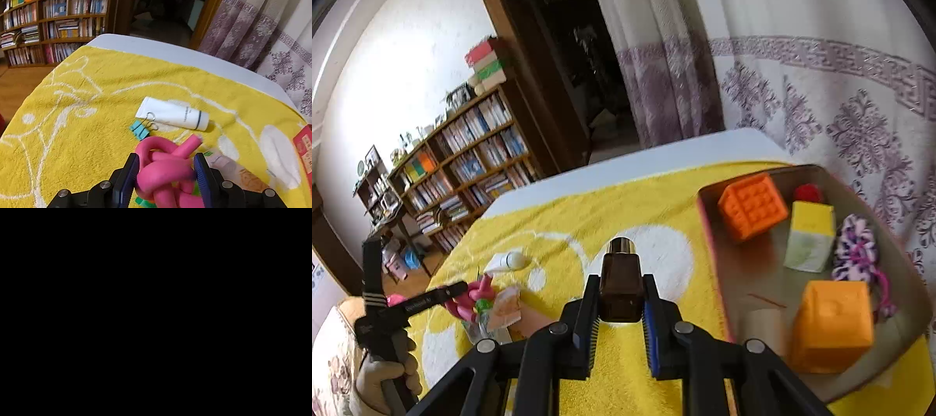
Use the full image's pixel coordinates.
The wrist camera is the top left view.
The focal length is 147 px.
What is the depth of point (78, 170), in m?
0.13
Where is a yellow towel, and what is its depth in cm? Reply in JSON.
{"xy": [68, 141], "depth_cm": 14.9}
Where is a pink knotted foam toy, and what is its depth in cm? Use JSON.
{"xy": [164, 176], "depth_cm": 9.3}
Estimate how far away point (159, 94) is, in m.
0.25
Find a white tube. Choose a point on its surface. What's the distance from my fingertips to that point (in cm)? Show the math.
Where the fingertips would meet: pixel (166, 156), depth ≈ 13.1 cm
White tube: pixel (174, 115), depth ≈ 20.1 cm
Ahead = object depth − fingertip depth = 20.1 − 13.1 = 7.0 cm
Right of the fingertips ≈ 1.0 cm
Down from the fingertips ≈ -3.8 cm
Distance = √(ahead² + right² + down²) = √(7.0² + 1.0² + (-3.8)²) = 8.0 cm
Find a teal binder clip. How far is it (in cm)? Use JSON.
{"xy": [140, 129], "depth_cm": 18.0}
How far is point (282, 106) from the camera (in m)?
0.37
